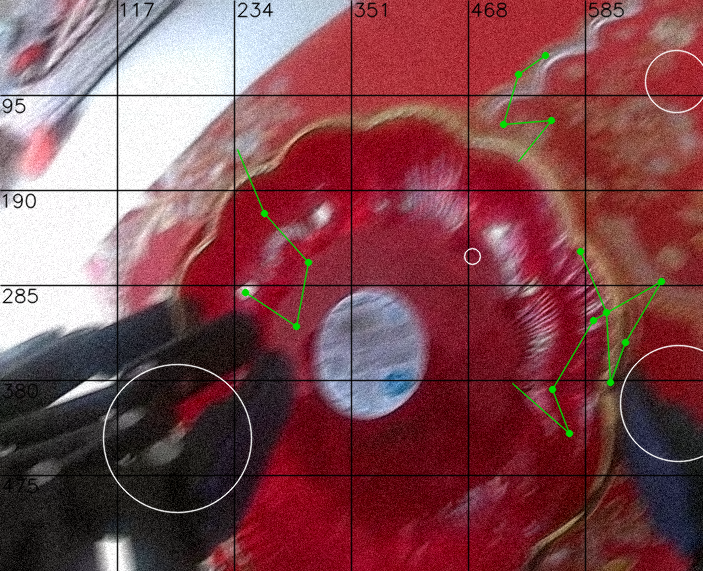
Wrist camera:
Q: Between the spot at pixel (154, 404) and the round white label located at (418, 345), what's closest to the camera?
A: the spot at pixel (154, 404)
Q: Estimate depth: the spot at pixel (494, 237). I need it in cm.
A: 13.8 cm
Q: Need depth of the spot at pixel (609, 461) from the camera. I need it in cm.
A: 9.1 cm
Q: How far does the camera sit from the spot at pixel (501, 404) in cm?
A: 13.3 cm
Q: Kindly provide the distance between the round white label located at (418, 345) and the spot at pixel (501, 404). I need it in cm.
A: 3.4 cm
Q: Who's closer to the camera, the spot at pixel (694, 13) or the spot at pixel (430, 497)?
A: the spot at pixel (430, 497)
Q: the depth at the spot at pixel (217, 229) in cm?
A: 17.5 cm
